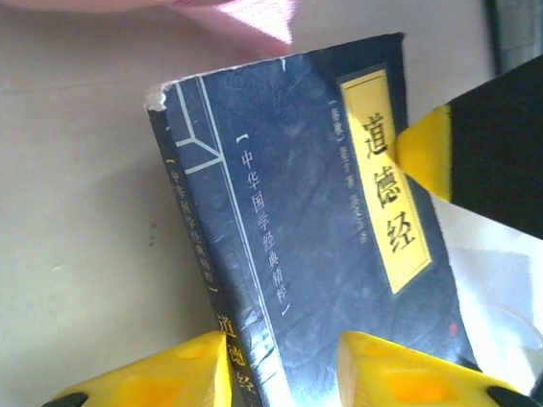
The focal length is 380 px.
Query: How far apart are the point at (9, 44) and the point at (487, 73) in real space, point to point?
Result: 0.270 m
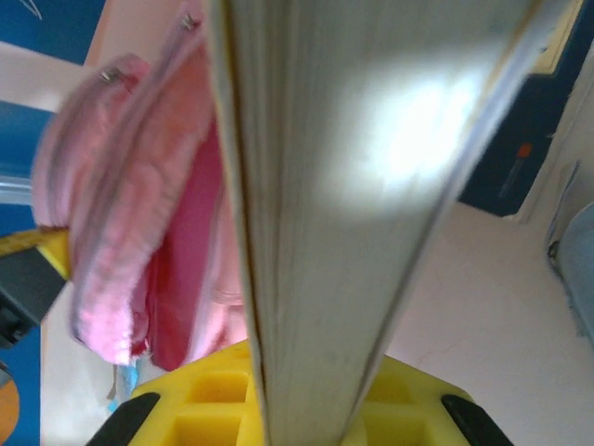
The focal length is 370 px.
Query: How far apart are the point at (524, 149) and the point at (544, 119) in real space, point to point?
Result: 0.017 m
